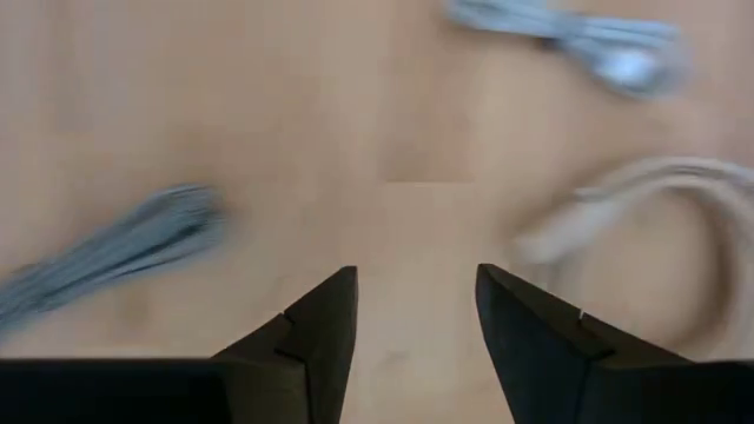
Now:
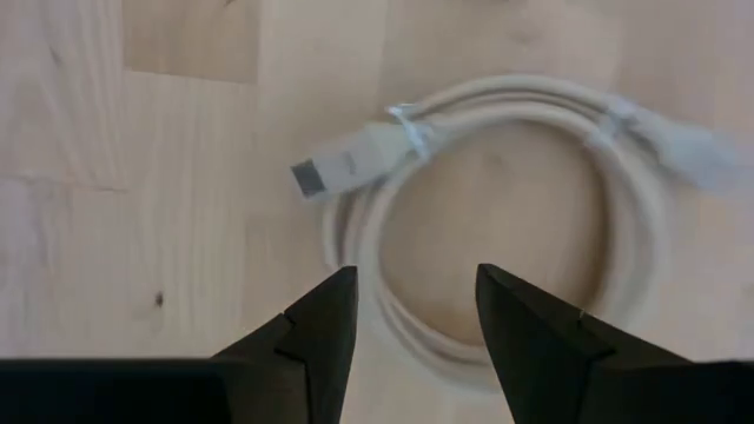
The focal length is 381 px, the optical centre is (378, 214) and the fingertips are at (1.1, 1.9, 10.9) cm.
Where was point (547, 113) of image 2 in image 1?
[688, 181]
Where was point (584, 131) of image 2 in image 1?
[712, 190]
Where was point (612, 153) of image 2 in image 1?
[731, 203]
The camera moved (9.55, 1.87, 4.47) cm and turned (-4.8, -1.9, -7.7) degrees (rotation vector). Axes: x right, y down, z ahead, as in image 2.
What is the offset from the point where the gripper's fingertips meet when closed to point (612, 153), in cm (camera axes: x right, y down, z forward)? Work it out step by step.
Match in image 1: (731, 203)
Lens distortion: small
Corrected for the turn = (731, 203) rotated by (4.8, 1.9, 7.7) degrees = (756, 220)
Shift in x = 756 - 612 = 144 px
Pixels from centre = 756 - 378 = 378 px
Depth = (focal length * move right - pixels from centre * move ahead) / shift = (381 * 9.55 - 378 * 4.47) / 144 = (3638.55 - 1689.66) / 144 = 1948.89 / 144 = 13.5 cm
Right of the camera = (x - centre x) * depth / focal length = (612 - 378) * 13.5 / 381 = 8.3 cm
Down from the camera = (y - centre y) * depth / focal length = (153 - 214) * 13.5 / 381 = -2.2 cm
From the fingertips = (right, down, depth) - fingertips = (8.3, -2.2, 13.5) - (1.1, 1.9, 10.9) = (7.2, -4.1, 2.6) cm
Is that point where the fingertips would close? no
